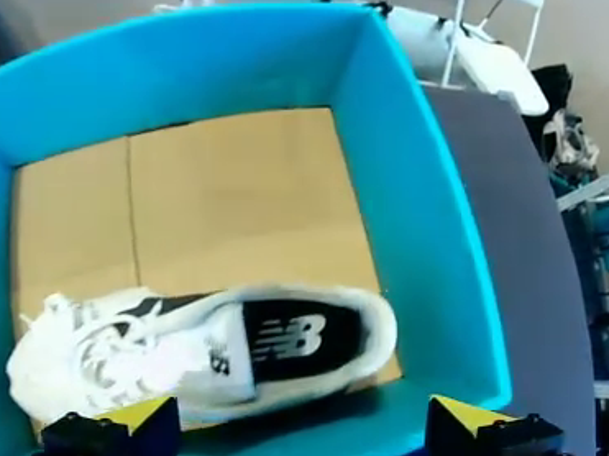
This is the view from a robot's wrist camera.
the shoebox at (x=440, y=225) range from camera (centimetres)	21.1
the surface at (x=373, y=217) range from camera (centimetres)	30.2
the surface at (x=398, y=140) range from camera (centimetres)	24.3
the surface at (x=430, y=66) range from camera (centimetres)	161.5
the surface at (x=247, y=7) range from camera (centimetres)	21.3
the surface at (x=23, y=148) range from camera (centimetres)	25.5
